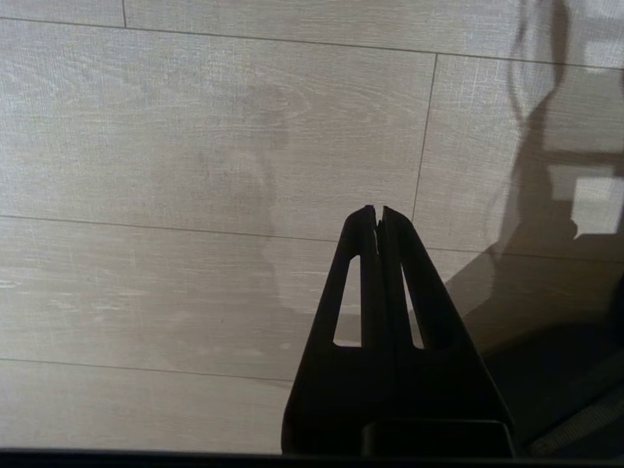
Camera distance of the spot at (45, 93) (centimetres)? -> ~43.0 centimetres.
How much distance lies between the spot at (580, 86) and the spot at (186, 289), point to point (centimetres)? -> ~46.5 centimetres.
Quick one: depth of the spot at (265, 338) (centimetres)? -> ~51.9 centimetres.
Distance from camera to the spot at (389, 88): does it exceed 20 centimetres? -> Yes.
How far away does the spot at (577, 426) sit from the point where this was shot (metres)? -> ~0.284 metres.
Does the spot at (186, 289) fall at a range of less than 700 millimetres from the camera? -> Yes.
